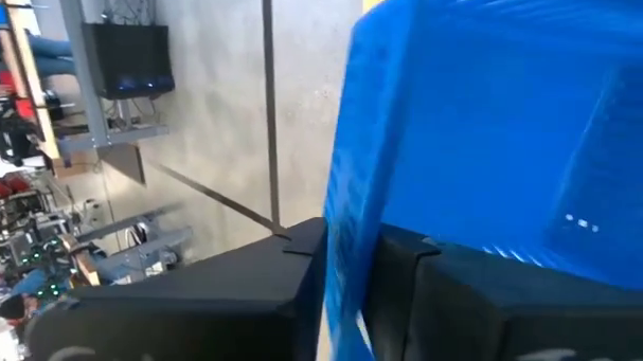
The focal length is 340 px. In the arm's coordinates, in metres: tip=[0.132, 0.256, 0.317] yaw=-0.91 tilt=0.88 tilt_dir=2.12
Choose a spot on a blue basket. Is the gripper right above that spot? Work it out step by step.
Blue basket: at (488, 154)
Where the gripper would land: (467, 184)
Error right in the picture: about 0.005 m
Error up in the picture: about 0.014 m
Picture right, in the arm's axes = (cos(yaw), sin(yaw)) = (cos(-0.91), sin(-0.91)) = (0.614, -0.790)
Picture up, in the arm's axes = (-sin(yaw), cos(yaw)) = (0.790, 0.614)
Move = error right * picture right + error up * picture up = 0.005 * (0.614, -0.790) + 0.014 * (0.790, 0.614) = (0.014, 0.005) m
Target = tip + move = (0.132, 0.256) + (0.014, 0.005) = (0.146, 0.261) m
Length of the move = sqrt(0.014^2 + 0.005^2) = 0.015 m
Lined up (within 0.02 m)? 0.015 < 0.02, so yes
